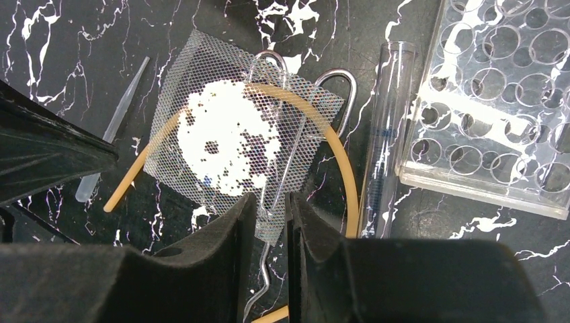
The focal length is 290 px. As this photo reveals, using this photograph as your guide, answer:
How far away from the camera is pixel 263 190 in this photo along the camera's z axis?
0.220m

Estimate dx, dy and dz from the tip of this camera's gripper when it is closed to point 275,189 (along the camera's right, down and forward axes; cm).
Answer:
(0.1, 0.1, 6.8)

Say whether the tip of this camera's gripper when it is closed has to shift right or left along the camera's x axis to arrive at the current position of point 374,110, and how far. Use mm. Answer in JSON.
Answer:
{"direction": "right", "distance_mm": 66}

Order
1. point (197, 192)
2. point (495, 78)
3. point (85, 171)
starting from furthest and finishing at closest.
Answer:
point (197, 192) → point (85, 171) → point (495, 78)

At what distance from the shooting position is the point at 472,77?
0.546ft

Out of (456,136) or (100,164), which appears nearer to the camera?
(456,136)

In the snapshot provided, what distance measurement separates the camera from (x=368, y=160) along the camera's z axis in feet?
0.634

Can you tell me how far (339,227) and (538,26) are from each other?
161 mm

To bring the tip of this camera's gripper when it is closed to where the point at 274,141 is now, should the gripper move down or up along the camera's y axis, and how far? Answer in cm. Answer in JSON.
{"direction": "up", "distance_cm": 3.4}

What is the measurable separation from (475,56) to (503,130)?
0.046 meters

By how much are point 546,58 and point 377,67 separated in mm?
86

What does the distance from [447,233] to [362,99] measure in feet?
0.332

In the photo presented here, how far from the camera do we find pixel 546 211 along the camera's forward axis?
0.544 feet

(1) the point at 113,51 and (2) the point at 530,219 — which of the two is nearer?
(2) the point at 530,219

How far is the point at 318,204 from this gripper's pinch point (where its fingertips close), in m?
0.069

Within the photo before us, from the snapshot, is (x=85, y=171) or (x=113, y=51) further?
(x=113, y=51)

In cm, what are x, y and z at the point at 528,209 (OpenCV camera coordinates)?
(14.2, 2.6, 16.9)

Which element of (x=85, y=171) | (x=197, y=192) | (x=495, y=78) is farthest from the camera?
(x=197, y=192)

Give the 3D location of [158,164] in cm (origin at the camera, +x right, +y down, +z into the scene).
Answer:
(-10.9, 0.0, 24.9)

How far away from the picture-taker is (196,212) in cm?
24.5

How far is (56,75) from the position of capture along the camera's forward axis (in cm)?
27.0

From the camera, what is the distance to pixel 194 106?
0.745ft

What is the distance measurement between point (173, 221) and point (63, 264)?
0.235 m

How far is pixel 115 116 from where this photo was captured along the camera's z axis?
25.5cm

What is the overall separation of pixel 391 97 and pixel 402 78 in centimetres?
1.3

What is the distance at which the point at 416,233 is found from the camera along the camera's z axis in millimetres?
191

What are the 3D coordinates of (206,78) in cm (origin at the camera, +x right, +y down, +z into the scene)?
(-6.0, -6.5, 22.1)
